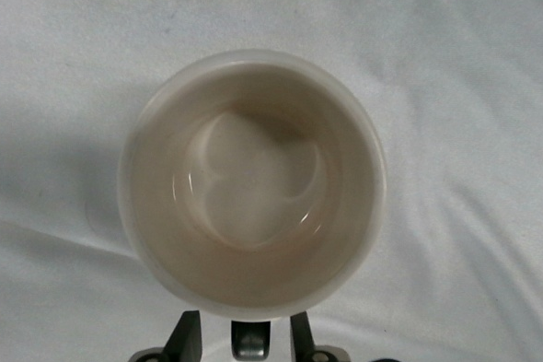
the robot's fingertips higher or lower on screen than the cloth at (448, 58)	lower
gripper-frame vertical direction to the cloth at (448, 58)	up
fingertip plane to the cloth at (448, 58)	10.8 cm
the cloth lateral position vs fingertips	right by 14.2 cm
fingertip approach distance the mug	9.1 cm
